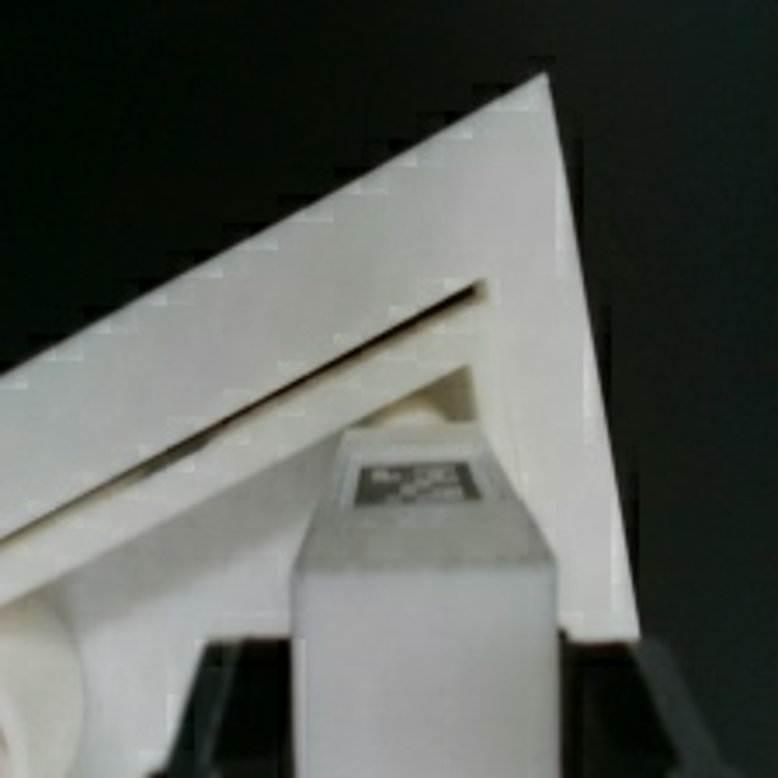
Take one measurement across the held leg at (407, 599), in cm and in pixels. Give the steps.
Real span ≈ 2.9 cm
Edges: (293, 599), (553, 599)
Span in pixels = 553 - 293 = 260 px
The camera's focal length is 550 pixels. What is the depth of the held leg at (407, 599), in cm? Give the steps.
Depth = focal length · real span / span in pixels = 550 · 2.9 / 260 = 6.1 cm
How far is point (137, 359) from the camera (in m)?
0.123
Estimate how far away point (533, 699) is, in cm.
6.2
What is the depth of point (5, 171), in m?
0.150
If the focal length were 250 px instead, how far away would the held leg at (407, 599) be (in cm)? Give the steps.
Depth = focal length · real span / span in pixels = 250 · 2.9 / 260 = 2.8 cm
